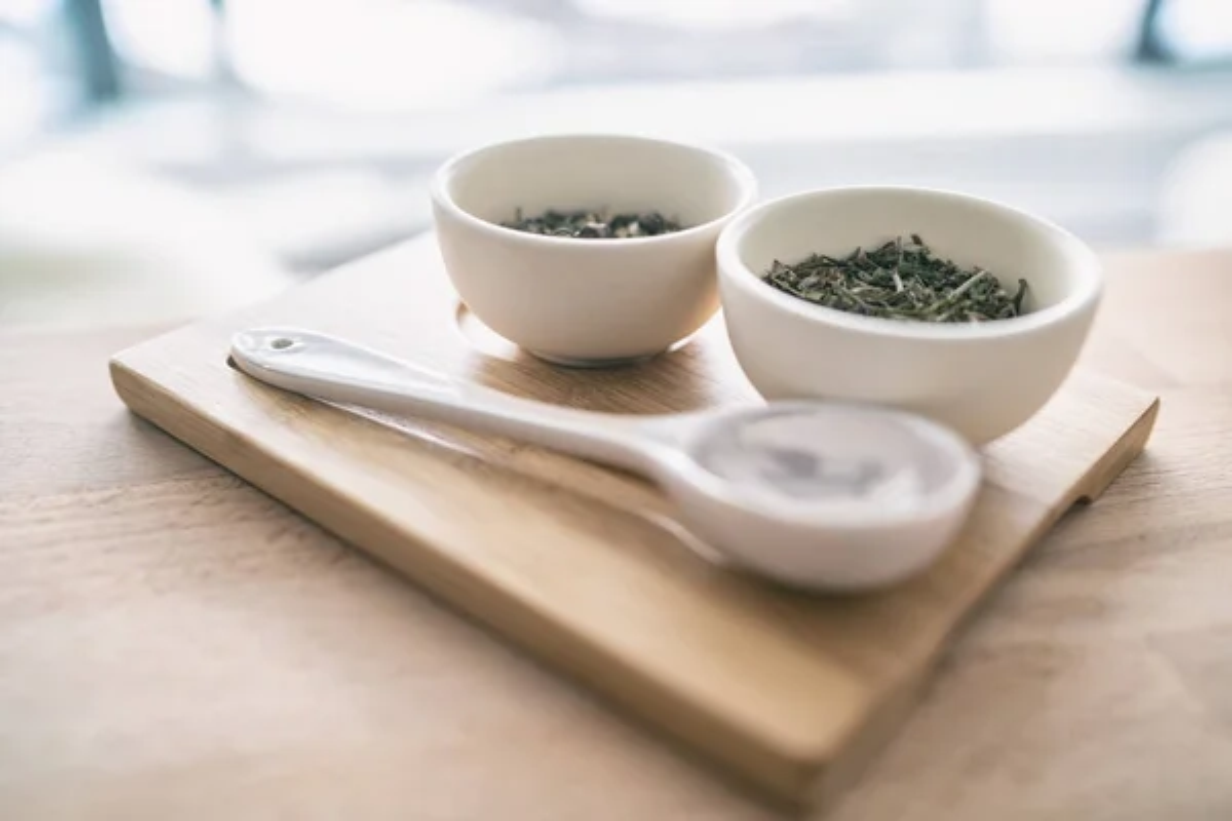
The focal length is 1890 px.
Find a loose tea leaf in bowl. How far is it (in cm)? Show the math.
Location: (898, 284)
Edge pixels: (766, 271), (1023, 296)
Apparent size = sqrt((1023 - 766)^2 + (296 - 271)^2) = 258 px
Real size ≈ 5.1 cm
Depth = focal length * real size / apparent size = 1890 * 5.1 / 258 = 37.4 cm
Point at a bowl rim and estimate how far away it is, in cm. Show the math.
Location: (888, 325)
Edge pixels: (715, 251), (1101, 288)
Apparent size = sqrt((1101 - 715)^2 + (288 - 251)^2) = 388 px
Real size ≈ 7.1 cm
Depth = focal length * real size / apparent size = 1890 * 7.1 / 388 = 34.6 cm
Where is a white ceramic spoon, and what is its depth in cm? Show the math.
Location: (701, 458)
Edge pixels: (233, 347), (959, 520)
Apparent size = sqrt((959 - 233)^2 + (520 - 347)^2) = 746 px
Real size ≈ 13.0 cm
Depth = focal length * real size / apparent size = 1890 * 13.0 / 746 = 32.9 cm
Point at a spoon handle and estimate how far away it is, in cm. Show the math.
Location: (434, 395)
Edge pixels: (233, 345), (656, 452)
Apparent size = sqrt((656 - 233)^2 + (452 - 345)^2) = 436 px
Real size ≈ 8.5 cm
Depth = focal length * real size / apparent size = 1890 * 8.5 / 436 = 36.8 cm
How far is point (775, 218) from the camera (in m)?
0.377
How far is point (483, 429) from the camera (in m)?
0.361
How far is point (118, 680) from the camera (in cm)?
32.8
